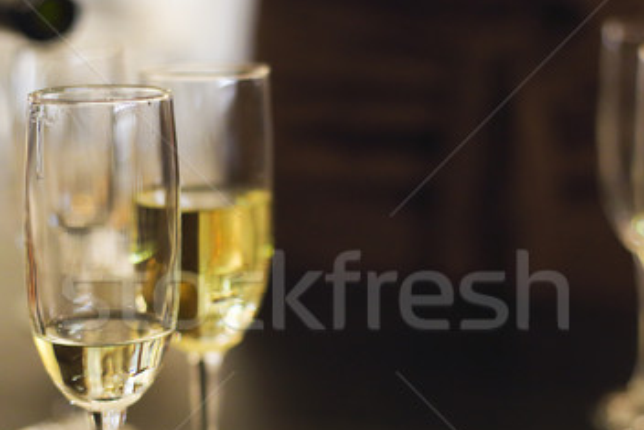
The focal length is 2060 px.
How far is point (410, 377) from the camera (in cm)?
100.0
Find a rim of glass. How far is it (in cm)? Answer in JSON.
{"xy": [99, 94], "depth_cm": 72.3}
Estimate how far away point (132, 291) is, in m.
0.718
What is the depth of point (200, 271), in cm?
81.1
